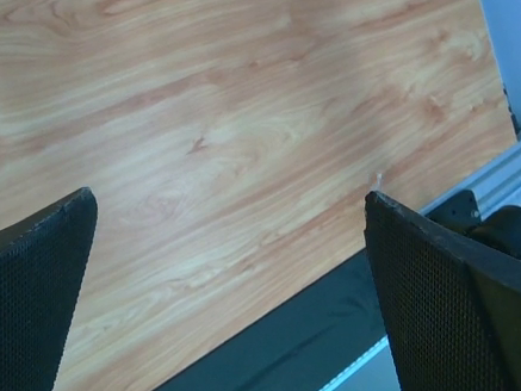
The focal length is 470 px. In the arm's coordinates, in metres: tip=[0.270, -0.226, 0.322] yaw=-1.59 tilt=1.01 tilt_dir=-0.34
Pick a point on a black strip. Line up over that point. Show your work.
Black strip: pixel (273, 365)
Spot straight below the gripper: (78, 182)
Error right in the picture ≈ 0.214 m
Error up in the picture ≈ -0.201 m
Picture right, in the arm's axes = (cos(yaw), sin(yaw)) = (cos(-1.59), sin(-1.59)) = (-0.019, -1.000)
Picture up, in the arm's axes = (-sin(yaw), cos(yaw)) = (1.000, -0.019)
Move = error right × picture right + error up × picture up = 0.214 × (-0.019, -1.000) + (-0.201) × (1.000, -0.019) = (-0.205, -0.210) m
Target = tip + move = (0.270, -0.226) + (-0.205, -0.210) = (0.065, -0.436) m
Distance to move = √((-0.205)² + (-0.210)²) = 0.293 m
Lined up before the move (within 0.02 m)? 0.293 ≥ 0.02, so no
